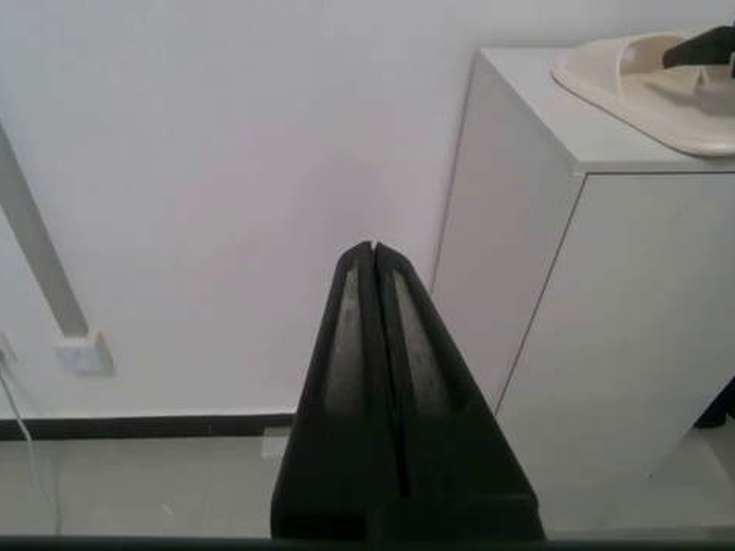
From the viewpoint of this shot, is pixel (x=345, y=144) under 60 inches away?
yes

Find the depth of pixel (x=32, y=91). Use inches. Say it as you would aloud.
twenty inches

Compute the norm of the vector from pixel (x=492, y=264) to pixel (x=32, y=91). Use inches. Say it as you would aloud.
twenty inches

